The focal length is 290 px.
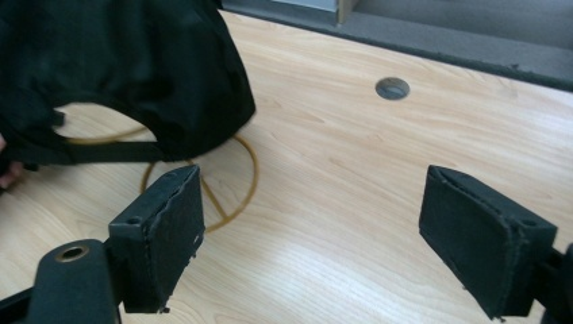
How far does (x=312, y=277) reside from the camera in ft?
1.017

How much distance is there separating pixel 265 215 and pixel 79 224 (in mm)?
246

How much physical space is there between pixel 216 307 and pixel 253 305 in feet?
0.126

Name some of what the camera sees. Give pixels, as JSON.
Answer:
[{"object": "cap", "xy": [129, 74]}, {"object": "wire stand", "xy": [230, 188]}]

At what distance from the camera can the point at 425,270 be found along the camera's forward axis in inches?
11.85

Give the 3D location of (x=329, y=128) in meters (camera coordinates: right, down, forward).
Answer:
(0.061, -0.047, 0.419)

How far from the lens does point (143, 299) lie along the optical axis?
0.067 metres

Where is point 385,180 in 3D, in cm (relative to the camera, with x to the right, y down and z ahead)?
(12.4, 2.3, 36.3)

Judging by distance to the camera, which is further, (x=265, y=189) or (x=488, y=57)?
(x=488, y=57)

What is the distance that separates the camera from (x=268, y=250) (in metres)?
0.331

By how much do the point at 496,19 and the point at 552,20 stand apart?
0.723 feet

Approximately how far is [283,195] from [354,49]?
0.999 ft

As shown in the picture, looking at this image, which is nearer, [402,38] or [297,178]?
[297,178]

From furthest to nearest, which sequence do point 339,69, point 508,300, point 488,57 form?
point 488,57 > point 339,69 > point 508,300

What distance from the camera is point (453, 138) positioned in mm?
386

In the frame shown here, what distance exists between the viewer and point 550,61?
4.139ft

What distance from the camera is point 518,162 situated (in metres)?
0.357

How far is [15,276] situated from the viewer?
348 millimetres
